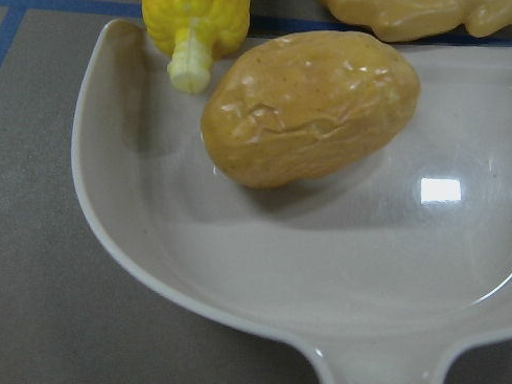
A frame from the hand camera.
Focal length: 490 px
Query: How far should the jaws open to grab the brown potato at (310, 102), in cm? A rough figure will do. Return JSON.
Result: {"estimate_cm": 6}
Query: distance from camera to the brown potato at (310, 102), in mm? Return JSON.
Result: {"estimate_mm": 189}
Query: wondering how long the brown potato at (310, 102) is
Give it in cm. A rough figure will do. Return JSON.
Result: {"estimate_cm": 9}
